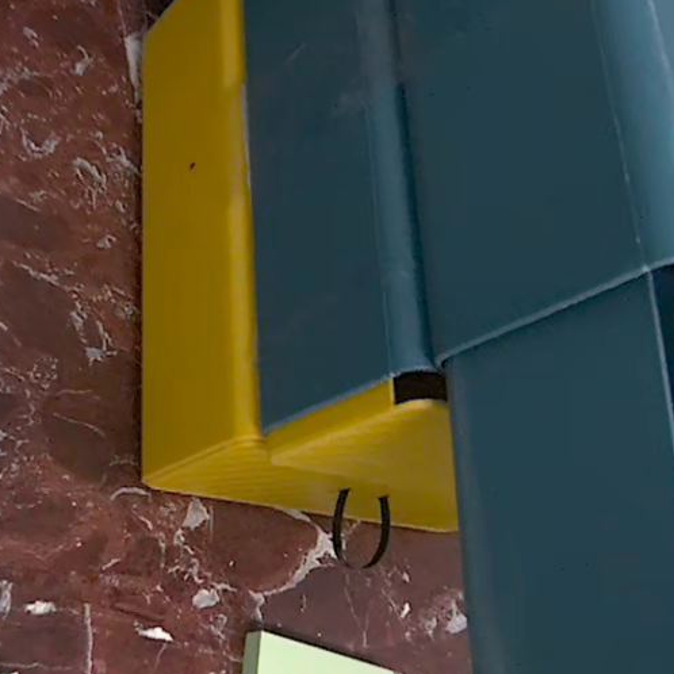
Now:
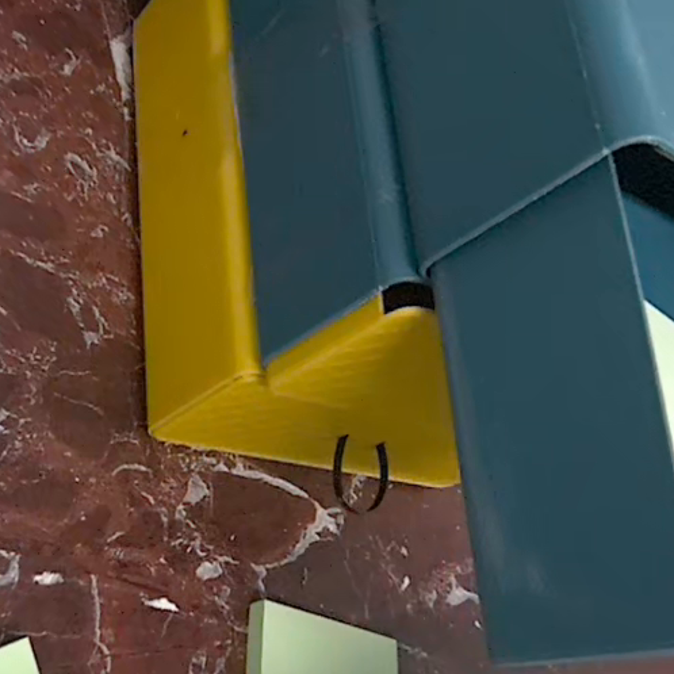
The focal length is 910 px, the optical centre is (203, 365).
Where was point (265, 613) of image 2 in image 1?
[261, 644]
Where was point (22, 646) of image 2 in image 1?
out of view
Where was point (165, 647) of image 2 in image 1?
out of view
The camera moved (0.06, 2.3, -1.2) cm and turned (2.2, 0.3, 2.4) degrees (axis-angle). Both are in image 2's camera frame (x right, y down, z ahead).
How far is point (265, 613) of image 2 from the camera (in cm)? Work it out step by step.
Match in image 1: (261, 644)
Lens distortion: small, but non-square pixels can throw off triangulation
Estimated depth ≈ 37.7 cm
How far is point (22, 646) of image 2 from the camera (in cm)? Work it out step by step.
Match in image 1: out of view, so can't triangulate
Estimated depth ≈ 31.2 cm
